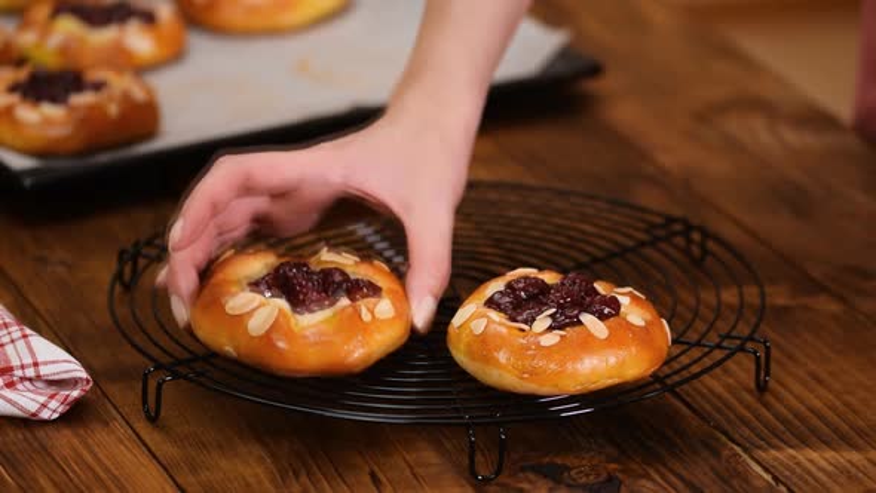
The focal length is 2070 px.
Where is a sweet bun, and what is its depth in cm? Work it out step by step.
Location: (563, 349)
Edge pixels: (447, 331), (670, 337)
Apparent size = sqrt((670 - 447)**2 + (337 - 331)**2) = 223 px
Physical size ~ 10.1 cm
Distance from the camera = focal length * physical size / apparent size = 2070 * 10.1 / 223 = 93.8 cm
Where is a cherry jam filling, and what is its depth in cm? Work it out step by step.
Location: (553, 297)
Edge pixels: (487, 299), (619, 302)
Apparent size = sqrt((619 - 487)**2 + (302 - 299)**2) = 132 px
Physical size ~ 6.1 cm
Distance from the camera = focal length * physical size / apparent size = 2070 * 6.1 / 132 = 95.7 cm
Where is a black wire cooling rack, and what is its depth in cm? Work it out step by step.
Location: (478, 254)
Edge pixels: (135, 348), (759, 281)
Apparent size = sqrt((759 - 135)**2 + (348 - 281)**2) = 628 px
Physical size ~ 32.4 cm
Distance from the camera = focal length * physical size / apparent size = 2070 * 32.4 / 628 = 106.8 cm
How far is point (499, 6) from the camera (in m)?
1.064
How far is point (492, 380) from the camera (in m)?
0.934
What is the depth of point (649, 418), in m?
0.959
